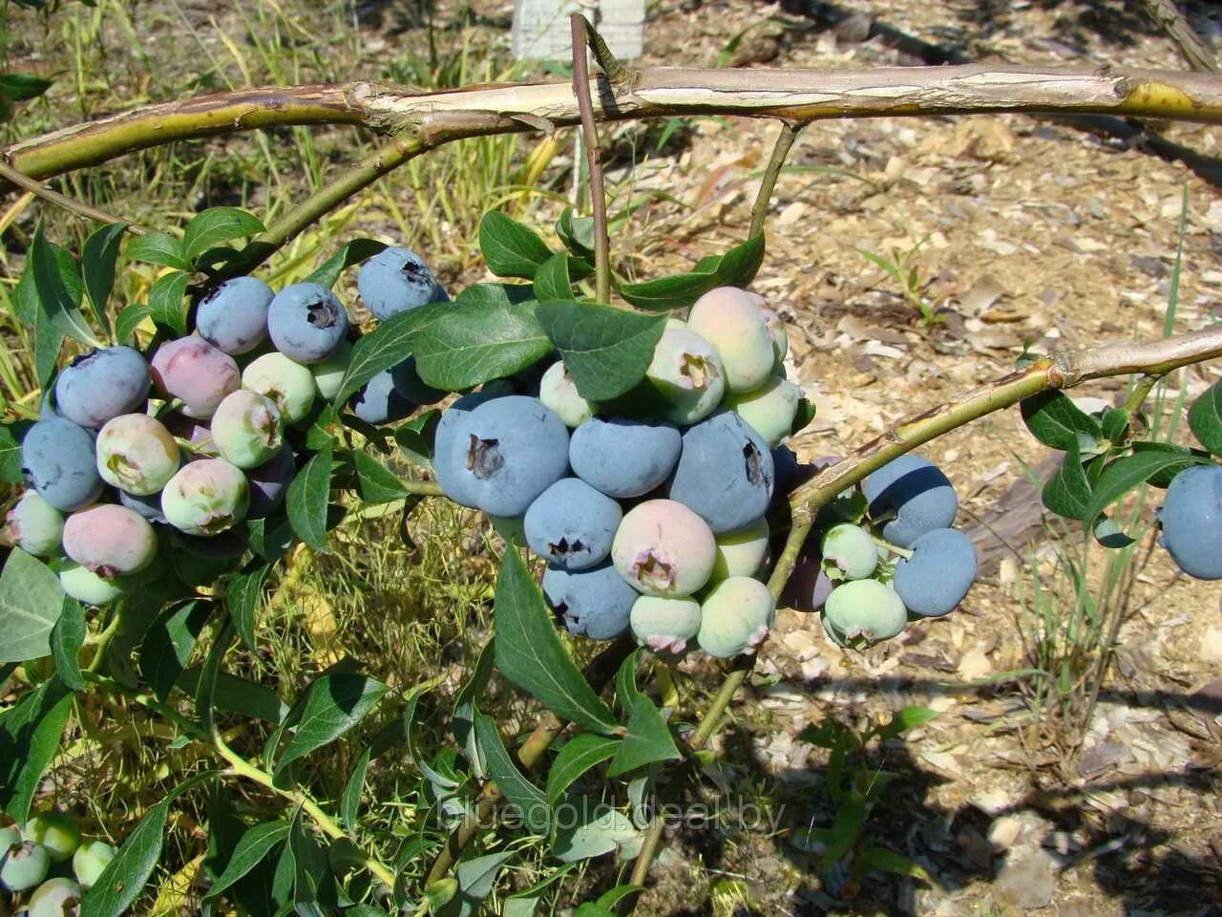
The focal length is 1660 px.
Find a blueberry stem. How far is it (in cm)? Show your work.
Pixel: (593, 152)
Opposite edges: (579, 12), (605, 304)
Size in pixels = sqrt((605 - 579)^2 + (304 - 12)^2) = 293 px
True size: about 3.9 cm
Distance = focal length * true size / size in pixels = 1660 * 3.9 / 293 = 22.1 cm
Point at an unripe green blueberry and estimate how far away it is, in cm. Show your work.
Pixel: (736, 335)
Opposite edges: (712, 290), (760, 384)
Size in pixels = sqrt((760 - 712)^2 + (384 - 290)^2) = 106 px
True size: about 1.4 cm
Distance = focal length * true size / size in pixels = 1660 * 1.4 / 106 = 21.9 cm
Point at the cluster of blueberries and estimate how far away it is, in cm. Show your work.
Pixel: (680, 493)
Opposite edges: (437, 435), (973, 559)
Size in pixels = sqrt((973 - 437)^2 + (559 - 435)^2) = 550 px
True size: about 7.1 cm
Distance = focal length * true size / size in pixels = 1660 * 7.1 / 550 = 21.4 cm
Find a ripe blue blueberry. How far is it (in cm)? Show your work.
Pixel: (501, 454)
Opposite edges: (437, 474), (567, 435)
Size in pixels = sqrt((567 - 437)^2 + (474 - 435)^2) = 136 px
True size: about 1.7 cm
Distance = focal length * true size / size in pixels = 1660 * 1.7 / 136 = 20.8 cm
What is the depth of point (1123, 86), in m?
0.252
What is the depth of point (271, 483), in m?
0.242
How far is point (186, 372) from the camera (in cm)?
23.6
